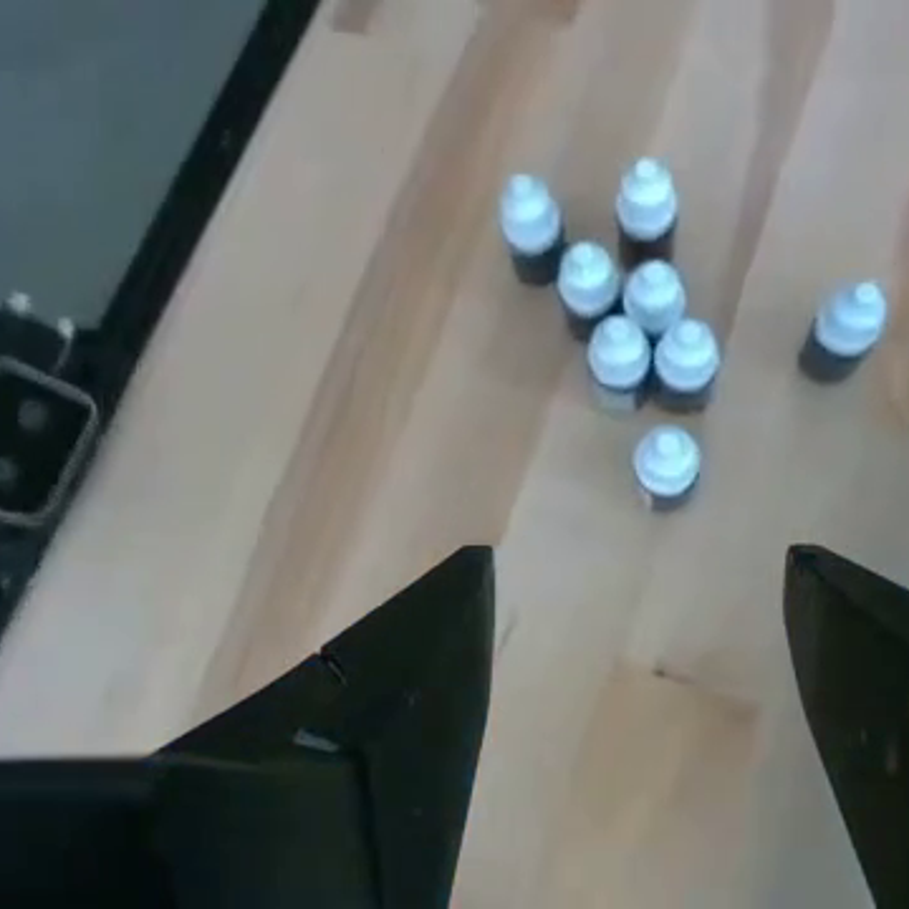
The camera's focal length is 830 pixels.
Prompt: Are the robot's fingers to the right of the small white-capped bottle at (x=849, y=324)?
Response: No

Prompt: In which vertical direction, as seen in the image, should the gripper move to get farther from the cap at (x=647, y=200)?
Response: down

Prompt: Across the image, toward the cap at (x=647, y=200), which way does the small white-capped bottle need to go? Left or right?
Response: left

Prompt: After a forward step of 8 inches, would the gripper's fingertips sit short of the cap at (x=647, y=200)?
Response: No

